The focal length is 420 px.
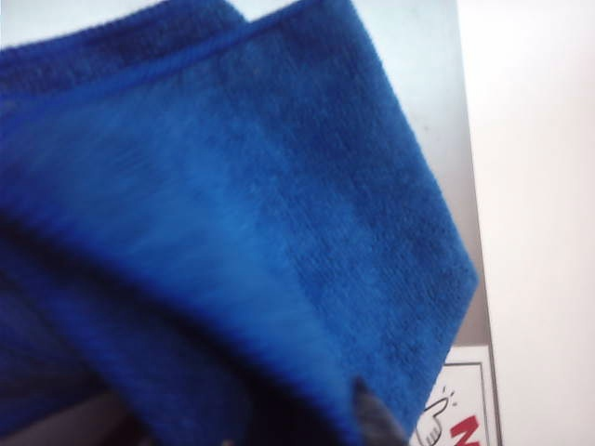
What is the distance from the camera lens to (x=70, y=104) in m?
0.105

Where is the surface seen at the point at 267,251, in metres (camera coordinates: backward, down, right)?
(-0.129, 0.008, -0.012)

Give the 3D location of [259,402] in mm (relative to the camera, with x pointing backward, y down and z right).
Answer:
(-119, 50, -13)

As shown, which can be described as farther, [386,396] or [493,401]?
[493,401]

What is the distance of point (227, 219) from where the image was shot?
4.78 inches

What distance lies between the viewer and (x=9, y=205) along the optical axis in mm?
90

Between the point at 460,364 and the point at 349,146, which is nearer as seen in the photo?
the point at 349,146

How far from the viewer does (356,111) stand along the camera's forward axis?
5.82 inches

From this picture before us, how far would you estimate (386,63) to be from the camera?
0.201 metres

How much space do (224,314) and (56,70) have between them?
0.078 meters

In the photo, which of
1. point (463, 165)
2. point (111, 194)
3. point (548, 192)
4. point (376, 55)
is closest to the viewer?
point (111, 194)

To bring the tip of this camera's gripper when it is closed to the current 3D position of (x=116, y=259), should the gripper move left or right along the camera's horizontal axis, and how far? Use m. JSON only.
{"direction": "left", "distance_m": 0.034}

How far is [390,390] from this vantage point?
5.70 inches

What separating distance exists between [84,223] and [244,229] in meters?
0.044

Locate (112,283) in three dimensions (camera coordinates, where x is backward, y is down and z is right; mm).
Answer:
(-96, 13, -44)

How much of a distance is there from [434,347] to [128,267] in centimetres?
11.5

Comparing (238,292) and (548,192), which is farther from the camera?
(548,192)

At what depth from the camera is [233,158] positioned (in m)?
0.132

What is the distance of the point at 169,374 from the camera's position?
0.097 m

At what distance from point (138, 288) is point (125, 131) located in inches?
1.64

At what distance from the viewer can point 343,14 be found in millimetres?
139

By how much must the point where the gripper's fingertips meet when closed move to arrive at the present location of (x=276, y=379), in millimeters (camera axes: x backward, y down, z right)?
(-21, 5, 1)

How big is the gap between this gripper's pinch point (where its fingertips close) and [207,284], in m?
0.031

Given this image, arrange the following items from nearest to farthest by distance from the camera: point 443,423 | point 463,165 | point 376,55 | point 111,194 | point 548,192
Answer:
point 111,194 → point 376,55 → point 443,423 → point 463,165 → point 548,192

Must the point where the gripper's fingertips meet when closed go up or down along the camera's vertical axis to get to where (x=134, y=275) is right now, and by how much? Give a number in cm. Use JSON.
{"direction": "up", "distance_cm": 2.6}

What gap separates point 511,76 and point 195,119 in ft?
0.804
